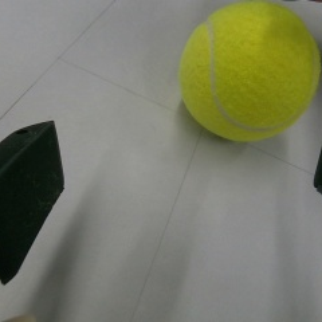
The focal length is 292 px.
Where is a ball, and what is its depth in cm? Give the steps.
Location: (250, 71)
Edge pixels: (189, 110), (308, 32)
Apparent span = √((308 − 189)² + (110 − 32)²) = 142 px
Physical span ≈ 6.2 cm
Depth = focal length × physical span ÷ apparent span = 292 × 6.2 ÷ 142 = 12.7 cm
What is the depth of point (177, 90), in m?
0.180
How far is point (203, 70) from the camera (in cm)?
12.8
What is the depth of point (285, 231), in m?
0.146
